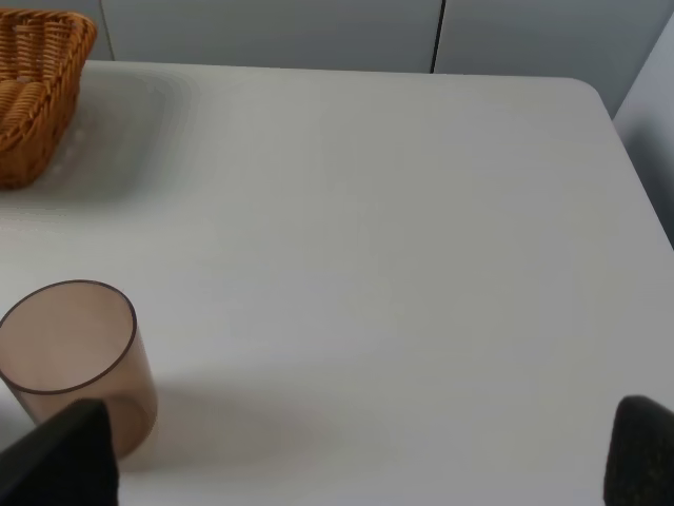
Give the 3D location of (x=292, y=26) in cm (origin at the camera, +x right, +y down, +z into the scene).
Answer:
(-5.3, -25.3, 71.9)

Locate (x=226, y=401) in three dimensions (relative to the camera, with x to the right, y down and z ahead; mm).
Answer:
(-70, 91, 401)

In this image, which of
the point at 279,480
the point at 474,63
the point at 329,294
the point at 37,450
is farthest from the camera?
the point at 474,63

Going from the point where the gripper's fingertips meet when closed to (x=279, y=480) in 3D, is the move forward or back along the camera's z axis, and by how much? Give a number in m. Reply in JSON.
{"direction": "forward", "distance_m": 0.251}

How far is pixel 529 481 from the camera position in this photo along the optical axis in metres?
0.38

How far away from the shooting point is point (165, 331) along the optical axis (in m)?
0.43

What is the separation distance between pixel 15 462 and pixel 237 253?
0.39 m

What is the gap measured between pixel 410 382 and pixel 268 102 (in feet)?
1.03

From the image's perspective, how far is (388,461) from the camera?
382 millimetres

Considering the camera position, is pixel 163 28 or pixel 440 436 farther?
pixel 163 28

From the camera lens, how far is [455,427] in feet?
1.31

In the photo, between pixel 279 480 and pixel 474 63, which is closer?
pixel 279 480

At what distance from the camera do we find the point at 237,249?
48.4 cm

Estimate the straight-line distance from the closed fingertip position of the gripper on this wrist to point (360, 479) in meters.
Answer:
0.27

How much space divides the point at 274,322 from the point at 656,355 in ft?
0.86

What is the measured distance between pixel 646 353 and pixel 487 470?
15.0cm

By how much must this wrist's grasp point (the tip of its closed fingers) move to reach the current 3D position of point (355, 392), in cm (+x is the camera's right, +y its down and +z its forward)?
(0.8, 5.9, 29.0)

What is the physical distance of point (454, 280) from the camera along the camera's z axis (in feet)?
1.56

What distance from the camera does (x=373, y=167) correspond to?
0.56 metres

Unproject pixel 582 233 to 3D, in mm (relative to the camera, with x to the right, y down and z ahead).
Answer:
(195, -17, 518)

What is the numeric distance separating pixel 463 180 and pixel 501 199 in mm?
36

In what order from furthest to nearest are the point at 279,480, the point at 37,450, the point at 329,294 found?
the point at 329,294, the point at 279,480, the point at 37,450

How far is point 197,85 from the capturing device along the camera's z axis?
615 millimetres

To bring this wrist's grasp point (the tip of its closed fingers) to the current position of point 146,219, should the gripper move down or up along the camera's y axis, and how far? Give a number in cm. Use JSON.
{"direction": "up", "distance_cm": 5.7}

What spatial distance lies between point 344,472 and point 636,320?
0.787 feet

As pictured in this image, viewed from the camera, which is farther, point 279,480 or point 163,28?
point 163,28

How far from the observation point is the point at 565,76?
73.9 centimetres
